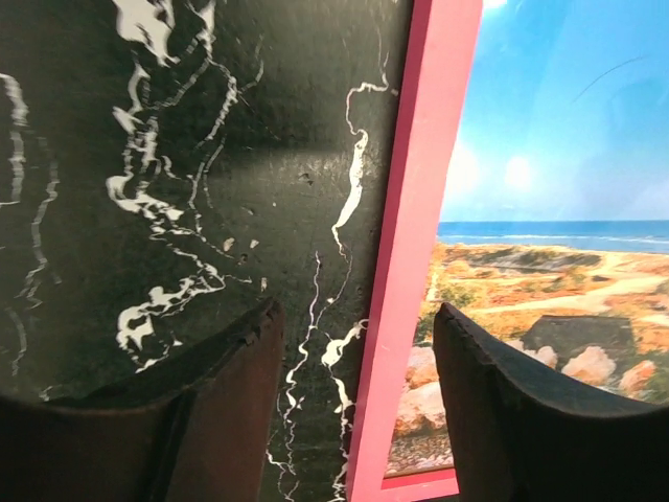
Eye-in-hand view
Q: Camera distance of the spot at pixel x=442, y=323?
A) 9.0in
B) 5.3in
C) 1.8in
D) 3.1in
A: B
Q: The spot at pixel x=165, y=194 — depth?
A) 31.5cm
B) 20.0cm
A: B
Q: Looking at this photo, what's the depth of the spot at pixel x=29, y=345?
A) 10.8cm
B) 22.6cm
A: B
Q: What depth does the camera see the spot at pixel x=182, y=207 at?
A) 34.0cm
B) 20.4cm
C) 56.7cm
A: B
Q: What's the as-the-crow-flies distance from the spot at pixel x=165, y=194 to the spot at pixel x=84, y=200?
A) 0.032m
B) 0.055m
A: A
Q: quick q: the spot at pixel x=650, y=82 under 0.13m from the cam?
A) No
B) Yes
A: A
